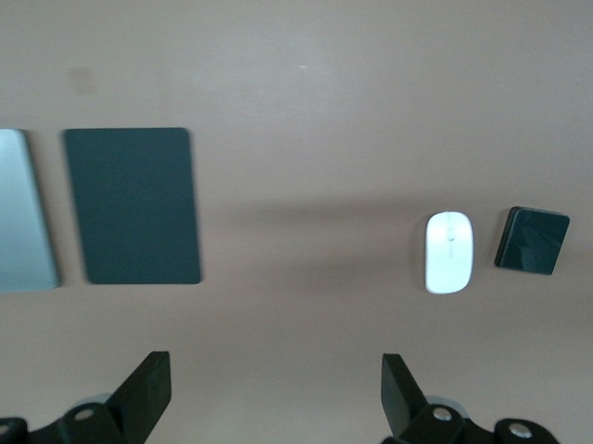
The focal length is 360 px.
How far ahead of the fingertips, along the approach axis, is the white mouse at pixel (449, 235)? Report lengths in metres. 0.299 metres.
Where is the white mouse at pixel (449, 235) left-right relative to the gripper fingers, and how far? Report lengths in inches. It's 8.0 inches to the right.
